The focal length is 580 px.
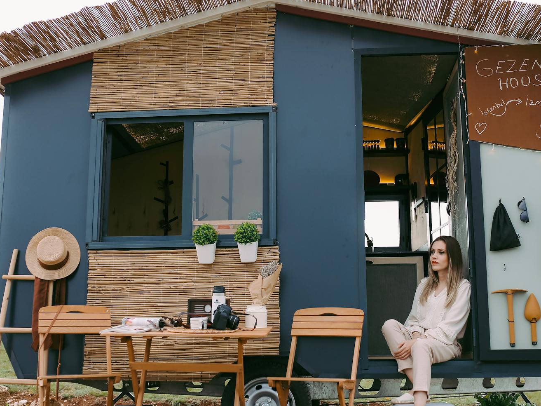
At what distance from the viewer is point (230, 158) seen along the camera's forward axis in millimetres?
4548

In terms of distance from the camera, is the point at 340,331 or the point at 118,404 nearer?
the point at 340,331

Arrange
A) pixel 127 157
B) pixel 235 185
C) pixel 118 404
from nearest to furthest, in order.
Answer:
pixel 235 185 < pixel 127 157 < pixel 118 404

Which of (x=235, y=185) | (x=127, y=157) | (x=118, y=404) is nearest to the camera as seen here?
(x=235, y=185)

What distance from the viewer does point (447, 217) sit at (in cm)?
532

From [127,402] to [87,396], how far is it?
7.44 feet

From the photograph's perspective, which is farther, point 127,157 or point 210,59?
point 127,157

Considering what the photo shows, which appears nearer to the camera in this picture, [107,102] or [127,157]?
[107,102]

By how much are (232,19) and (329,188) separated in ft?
5.18

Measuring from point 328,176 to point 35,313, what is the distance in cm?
238

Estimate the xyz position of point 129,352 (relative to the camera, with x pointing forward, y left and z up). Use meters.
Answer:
(3.64, 0.87, -0.93)

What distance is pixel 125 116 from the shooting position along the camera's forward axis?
4611mm

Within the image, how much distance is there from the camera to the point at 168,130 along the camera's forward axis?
22.4 feet

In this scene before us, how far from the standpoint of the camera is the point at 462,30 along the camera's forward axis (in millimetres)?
4399

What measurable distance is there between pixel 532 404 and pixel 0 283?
17.4ft

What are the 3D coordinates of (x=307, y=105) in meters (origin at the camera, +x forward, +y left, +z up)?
(4.49, -0.29, 0.75)

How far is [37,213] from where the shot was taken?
4.63 m

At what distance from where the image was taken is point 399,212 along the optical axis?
6707mm

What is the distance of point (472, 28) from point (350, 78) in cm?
97

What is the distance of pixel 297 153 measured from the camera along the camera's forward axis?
14.6 ft

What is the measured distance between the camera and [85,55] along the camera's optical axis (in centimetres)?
479

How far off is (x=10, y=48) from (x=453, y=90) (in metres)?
3.62

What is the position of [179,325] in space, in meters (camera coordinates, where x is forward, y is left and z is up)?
(3.69, 0.57, -0.77)
